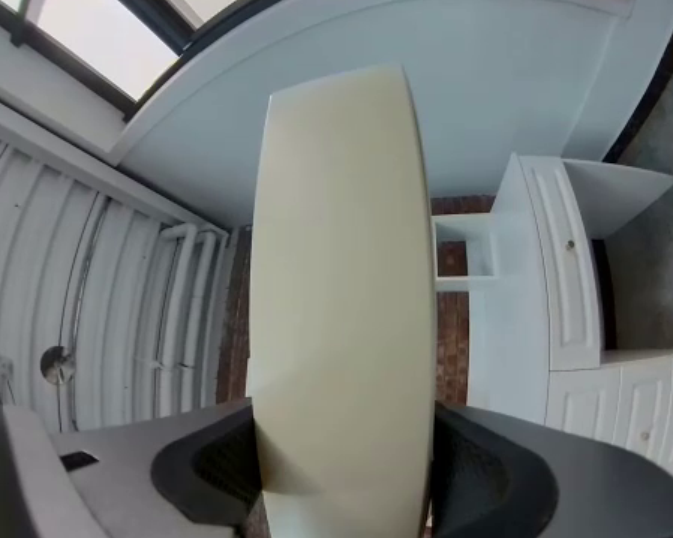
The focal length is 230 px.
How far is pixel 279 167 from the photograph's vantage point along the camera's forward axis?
8.2cm

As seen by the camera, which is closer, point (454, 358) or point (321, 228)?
point (321, 228)

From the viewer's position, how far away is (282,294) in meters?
0.074

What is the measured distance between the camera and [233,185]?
1.399 meters

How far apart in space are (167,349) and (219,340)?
480mm

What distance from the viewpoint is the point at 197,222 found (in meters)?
1.671

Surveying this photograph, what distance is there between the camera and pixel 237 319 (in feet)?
5.506

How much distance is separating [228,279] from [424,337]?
2.023 meters

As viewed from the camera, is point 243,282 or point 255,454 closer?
point 255,454

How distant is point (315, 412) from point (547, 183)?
0.809 meters

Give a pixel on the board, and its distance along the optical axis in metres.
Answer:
[346,334], 0.066 metres

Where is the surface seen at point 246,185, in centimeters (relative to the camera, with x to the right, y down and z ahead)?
(-58.1, -54.9, 139.8)

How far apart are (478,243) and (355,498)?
1268 mm

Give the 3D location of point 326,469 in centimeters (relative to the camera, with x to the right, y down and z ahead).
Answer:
(-0.4, 6.4, 5.6)

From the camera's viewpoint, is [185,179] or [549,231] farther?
[185,179]

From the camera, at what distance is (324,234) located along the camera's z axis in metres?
0.074

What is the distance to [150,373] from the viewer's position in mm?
1338

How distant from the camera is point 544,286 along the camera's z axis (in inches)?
17.18
